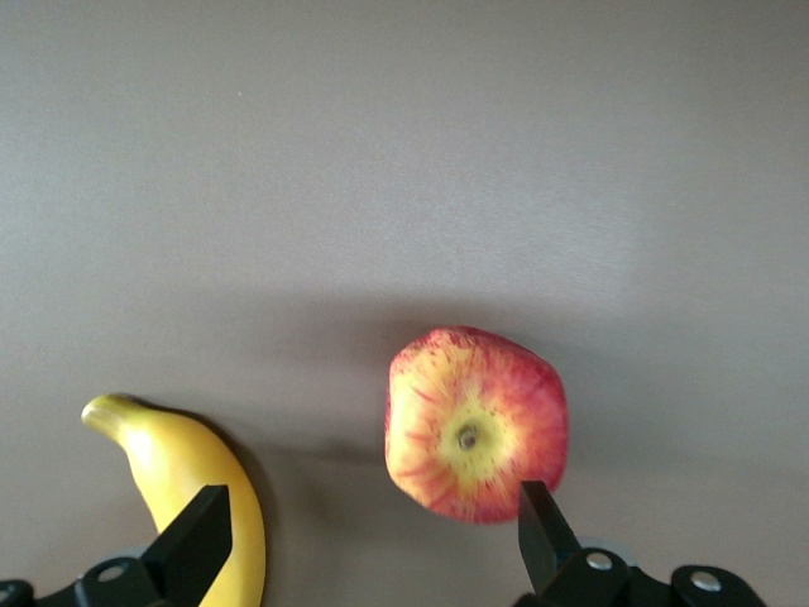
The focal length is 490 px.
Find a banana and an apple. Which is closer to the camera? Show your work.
Banana: pixel (175, 454), depth ~ 20.6 cm
Apple: pixel (475, 414), depth ~ 16.4 cm
Comparison: 16.4 < 20.6
Closer to the camera: apple
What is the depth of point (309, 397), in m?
0.23
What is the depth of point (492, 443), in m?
0.17
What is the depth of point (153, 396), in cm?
22.9
